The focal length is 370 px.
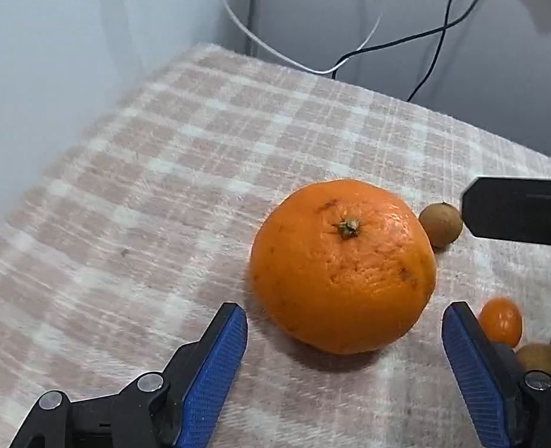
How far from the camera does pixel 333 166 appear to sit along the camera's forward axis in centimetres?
22.2

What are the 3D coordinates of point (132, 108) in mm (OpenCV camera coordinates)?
(-104, -79, 240)

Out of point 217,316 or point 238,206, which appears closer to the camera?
point 217,316

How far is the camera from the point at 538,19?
30.1 centimetres

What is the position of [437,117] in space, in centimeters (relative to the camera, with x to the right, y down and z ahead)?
(13.1, -8.9, 27.5)

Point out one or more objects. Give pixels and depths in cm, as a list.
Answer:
- large orange (343, 265): 11.6 cm
- pink-and-white checked cloth (126, 198): 18.8 cm
- small tan-brown round fruit (439, 224): 17.7 cm

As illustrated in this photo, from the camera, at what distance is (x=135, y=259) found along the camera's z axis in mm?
165

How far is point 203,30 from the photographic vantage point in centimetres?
33.7

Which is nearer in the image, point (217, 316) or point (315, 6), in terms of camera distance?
point (217, 316)

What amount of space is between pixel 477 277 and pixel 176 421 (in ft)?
0.551

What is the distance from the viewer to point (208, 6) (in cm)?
32.7

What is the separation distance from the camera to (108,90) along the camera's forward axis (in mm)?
236

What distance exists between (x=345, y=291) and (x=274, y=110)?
17.6cm

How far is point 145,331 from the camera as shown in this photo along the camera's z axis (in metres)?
0.141

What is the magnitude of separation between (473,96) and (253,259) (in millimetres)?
416

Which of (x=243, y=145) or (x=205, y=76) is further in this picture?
(x=205, y=76)

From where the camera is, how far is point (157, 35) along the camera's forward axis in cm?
26.7

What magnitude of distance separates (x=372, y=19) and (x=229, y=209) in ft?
1.103
